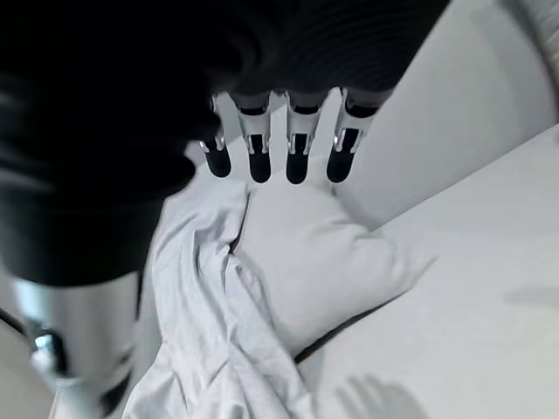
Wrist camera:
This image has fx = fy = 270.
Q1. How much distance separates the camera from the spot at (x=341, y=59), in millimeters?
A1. approx. 70 millimeters

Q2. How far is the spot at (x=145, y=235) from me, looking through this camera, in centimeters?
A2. approx. 6.2 centimeters

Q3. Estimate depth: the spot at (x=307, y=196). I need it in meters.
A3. approx. 0.515 meters

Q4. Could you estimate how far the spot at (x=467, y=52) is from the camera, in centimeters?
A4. approx. 51.6 centimeters

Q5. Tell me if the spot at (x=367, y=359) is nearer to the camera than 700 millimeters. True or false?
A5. true

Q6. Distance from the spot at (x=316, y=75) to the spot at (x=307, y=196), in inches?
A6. approx. 17.6 inches

